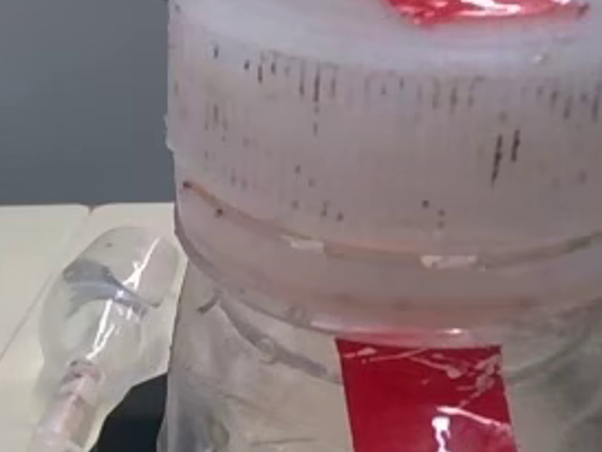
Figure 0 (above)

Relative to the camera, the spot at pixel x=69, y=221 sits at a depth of 613 mm.
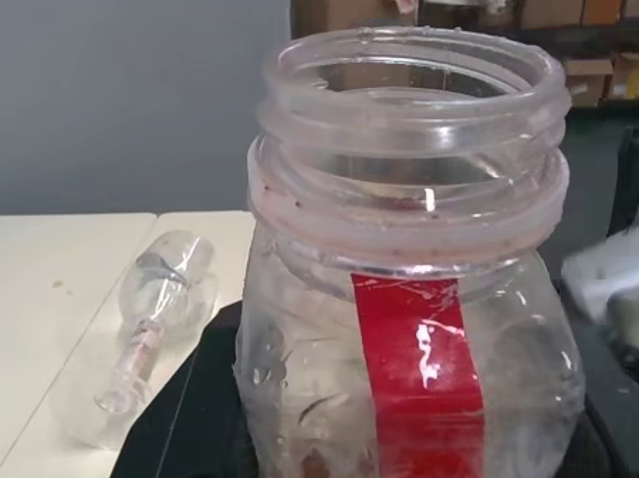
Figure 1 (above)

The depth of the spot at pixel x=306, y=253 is 64 mm.
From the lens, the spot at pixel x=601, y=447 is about 59 mm away.
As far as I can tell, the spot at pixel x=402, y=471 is 61 mm from the camera.
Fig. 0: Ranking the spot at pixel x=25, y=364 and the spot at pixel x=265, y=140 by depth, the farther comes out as the spot at pixel x=25, y=364.
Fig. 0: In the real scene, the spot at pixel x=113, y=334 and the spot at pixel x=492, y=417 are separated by 361 mm, point to point.
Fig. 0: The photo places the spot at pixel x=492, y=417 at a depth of 60 mm.
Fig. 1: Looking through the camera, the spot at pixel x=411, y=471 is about 61 mm away.
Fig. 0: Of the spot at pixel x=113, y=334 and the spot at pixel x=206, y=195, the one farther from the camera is the spot at pixel x=113, y=334.
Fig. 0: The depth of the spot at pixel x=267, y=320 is 63 mm.
